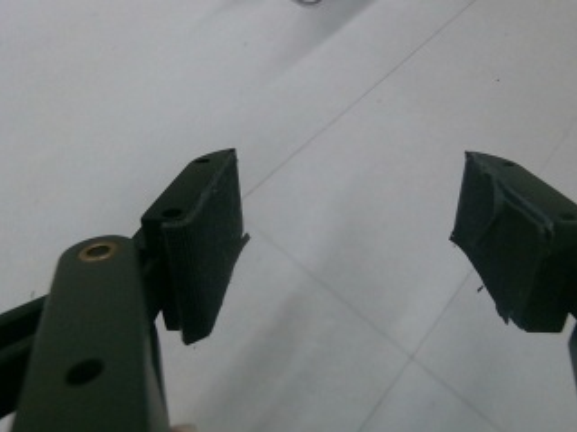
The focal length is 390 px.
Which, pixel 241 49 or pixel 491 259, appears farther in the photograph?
pixel 241 49

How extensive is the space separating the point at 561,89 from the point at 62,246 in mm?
255

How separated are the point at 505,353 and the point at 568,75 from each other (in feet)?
0.551

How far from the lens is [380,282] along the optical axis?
0.149 metres

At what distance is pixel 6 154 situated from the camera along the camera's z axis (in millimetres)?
191

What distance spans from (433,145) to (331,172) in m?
0.052

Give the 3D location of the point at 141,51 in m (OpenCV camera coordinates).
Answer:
(-0.081, -0.092, 0.226)

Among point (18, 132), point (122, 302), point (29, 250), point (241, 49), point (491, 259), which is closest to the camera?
point (122, 302)

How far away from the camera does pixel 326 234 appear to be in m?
0.161

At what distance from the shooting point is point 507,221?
3.36 inches

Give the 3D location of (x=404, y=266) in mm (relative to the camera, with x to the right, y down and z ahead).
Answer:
(46, 20, 152)

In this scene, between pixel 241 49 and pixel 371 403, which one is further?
pixel 241 49

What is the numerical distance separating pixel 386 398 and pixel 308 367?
0.028 metres

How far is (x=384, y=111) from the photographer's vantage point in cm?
19.5

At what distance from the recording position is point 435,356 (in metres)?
0.135

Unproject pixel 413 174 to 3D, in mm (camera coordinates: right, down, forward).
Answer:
(57, -19, 174)

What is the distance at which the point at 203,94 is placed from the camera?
207 millimetres

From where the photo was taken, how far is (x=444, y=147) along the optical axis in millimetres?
182

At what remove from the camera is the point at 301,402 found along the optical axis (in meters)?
0.130

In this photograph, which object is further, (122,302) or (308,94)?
(308,94)

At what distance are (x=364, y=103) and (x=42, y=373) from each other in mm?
178

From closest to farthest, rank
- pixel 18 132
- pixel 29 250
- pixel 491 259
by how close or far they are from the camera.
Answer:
pixel 491 259
pixel 29 250
pixel 18 132

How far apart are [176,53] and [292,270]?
0.481 ft
